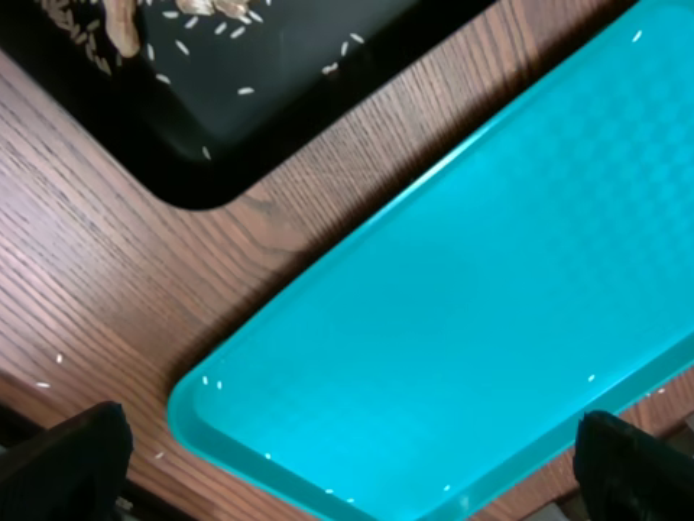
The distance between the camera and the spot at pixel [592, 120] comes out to 27.0 cm.
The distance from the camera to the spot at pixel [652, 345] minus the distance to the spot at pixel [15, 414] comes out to 9.5 cm.
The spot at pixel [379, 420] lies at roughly 35.5 cm from the camera.
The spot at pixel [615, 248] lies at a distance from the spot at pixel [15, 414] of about 40.3 cm.
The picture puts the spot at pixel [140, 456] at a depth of 32.5 cm.
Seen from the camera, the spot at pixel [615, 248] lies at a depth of 32.1 cm.
